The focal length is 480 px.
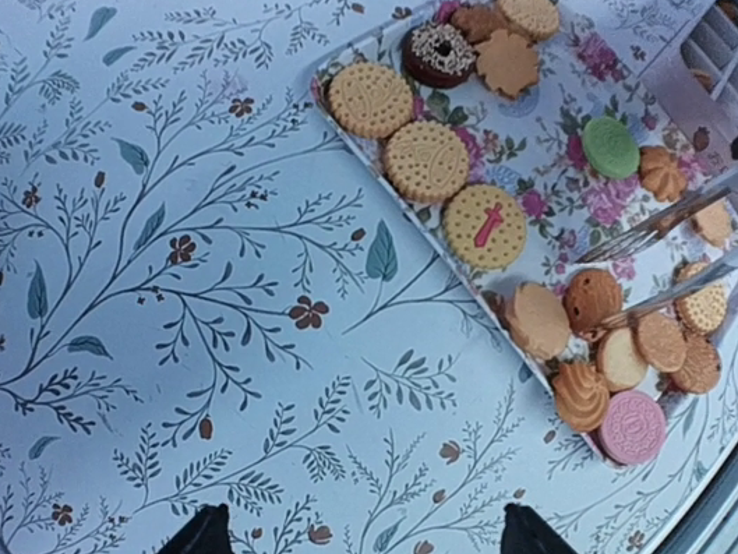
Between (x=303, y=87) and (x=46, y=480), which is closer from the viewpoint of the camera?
(x=46, y=480)

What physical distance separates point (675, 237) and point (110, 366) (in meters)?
0.360

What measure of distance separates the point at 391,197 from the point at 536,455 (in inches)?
6.55

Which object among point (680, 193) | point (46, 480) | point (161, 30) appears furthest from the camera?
point (680, 193)

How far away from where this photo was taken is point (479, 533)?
0.230m

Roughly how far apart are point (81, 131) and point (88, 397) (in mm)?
156

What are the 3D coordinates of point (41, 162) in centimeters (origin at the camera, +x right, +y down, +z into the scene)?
(-19.8, -7.1, 23.6)

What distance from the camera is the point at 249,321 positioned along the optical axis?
0.777ft

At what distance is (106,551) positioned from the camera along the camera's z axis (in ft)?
0.657

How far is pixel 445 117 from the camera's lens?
0.893ft

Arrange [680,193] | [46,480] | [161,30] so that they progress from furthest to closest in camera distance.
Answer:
1. [680,193]
2. [161,30]
3. [46,480]

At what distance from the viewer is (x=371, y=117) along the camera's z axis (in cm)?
25.3

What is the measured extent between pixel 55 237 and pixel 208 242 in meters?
0.094

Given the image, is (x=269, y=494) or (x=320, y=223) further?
(x=320, y=223)

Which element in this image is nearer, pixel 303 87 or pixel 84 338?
pixel 84 338

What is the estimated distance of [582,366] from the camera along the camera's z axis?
23.6 centimetres

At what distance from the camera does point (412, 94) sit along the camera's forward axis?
0.272 metres

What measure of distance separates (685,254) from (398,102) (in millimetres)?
221

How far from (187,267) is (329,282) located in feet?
0.249

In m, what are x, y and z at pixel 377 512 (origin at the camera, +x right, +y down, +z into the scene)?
(0.004, 0.122, 0.226)

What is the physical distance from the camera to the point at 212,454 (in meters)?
0.221

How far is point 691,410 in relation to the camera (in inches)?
10.35

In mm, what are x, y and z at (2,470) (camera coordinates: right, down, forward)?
(-209, 109, 199)
